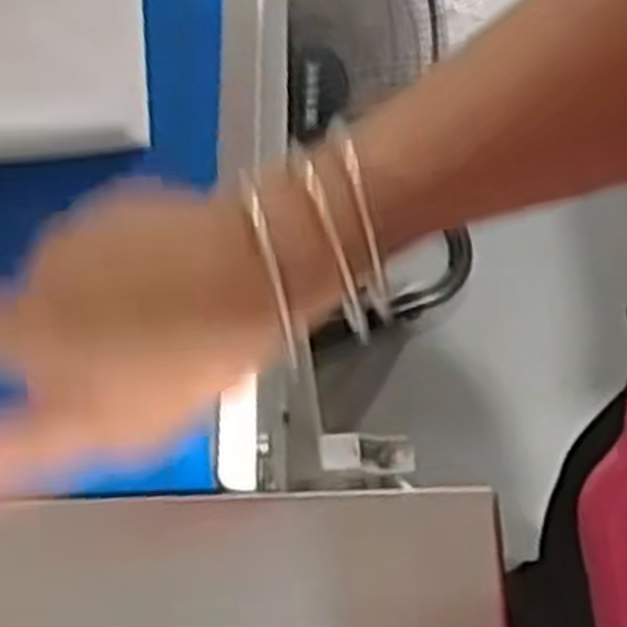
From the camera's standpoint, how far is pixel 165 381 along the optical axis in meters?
0.341

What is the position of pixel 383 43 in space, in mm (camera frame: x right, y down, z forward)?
(71, -276, 1138)

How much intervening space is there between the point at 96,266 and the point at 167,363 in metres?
0.038

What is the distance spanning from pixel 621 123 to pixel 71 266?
18.2cm

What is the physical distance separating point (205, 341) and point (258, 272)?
0.026m

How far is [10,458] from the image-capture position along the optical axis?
351 mm

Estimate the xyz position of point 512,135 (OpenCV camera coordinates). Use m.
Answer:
(0.062, -0.056, 0.348)

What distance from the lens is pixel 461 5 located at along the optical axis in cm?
155.3

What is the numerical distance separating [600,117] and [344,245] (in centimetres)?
9.3

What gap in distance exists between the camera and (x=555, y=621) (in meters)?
1.165

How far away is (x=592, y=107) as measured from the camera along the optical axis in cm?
35.4

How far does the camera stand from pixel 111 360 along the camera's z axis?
1.118 ft

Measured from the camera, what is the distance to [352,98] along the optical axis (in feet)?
3.722

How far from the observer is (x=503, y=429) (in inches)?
53.92

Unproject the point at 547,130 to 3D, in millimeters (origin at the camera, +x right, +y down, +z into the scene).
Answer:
(75, -58, 353)

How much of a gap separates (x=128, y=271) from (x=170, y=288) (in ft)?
0.050

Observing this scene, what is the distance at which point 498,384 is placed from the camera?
4.449 ft
